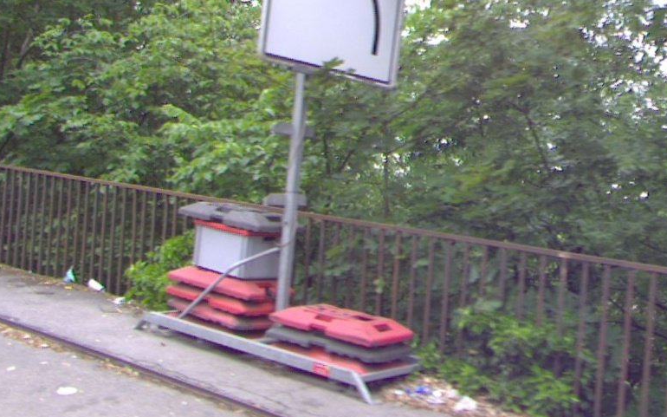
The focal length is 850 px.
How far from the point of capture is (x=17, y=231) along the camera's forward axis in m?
9.28

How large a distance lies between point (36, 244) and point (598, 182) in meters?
5.69

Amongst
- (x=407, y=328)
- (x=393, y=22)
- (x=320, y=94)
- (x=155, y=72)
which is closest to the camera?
(x=407, y=328)

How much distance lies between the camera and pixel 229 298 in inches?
238

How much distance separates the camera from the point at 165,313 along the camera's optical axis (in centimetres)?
710

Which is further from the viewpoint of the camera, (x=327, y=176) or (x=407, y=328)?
(x=327, y=176)

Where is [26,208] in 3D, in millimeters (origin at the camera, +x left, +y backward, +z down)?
(2884, -9003, 3)

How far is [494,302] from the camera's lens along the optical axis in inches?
205

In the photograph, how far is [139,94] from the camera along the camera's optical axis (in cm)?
910

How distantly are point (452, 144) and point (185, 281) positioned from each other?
15.8 feet

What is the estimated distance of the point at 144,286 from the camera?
24.5ft

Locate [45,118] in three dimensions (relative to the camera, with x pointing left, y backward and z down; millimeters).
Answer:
(2927, -9726, -908)

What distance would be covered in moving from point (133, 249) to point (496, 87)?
4.51m

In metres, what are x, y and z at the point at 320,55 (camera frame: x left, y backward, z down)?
(0.06, -5.87, -0.99)

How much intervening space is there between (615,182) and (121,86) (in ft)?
17.4

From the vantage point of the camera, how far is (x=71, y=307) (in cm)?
723

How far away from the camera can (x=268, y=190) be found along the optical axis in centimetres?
785

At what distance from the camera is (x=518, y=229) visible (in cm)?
707

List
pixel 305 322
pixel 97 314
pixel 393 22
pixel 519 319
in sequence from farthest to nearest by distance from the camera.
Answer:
pixel 97 314, pixel 393 22, pixel 305 322, pixel 519 319

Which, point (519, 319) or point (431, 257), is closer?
point (519, 319)

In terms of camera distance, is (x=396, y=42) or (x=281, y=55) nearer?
(x=281, y=55)

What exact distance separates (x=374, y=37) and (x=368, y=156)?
2713 millimetres

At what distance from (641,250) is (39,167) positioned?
650 cm
